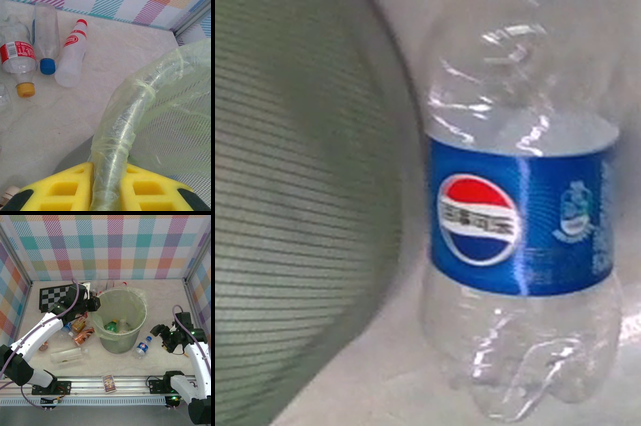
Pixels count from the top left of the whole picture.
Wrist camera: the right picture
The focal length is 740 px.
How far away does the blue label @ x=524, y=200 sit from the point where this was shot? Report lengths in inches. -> Around 7.8in.
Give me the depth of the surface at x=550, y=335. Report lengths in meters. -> Somewhere near 0.214m.
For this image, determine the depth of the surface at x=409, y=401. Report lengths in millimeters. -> It's about 340mm away.
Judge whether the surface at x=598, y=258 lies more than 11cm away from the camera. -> yes
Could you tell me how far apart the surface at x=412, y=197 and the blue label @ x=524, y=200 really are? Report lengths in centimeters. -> 8.8cm
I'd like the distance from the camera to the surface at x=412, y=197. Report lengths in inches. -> Estimated at 11.0in.
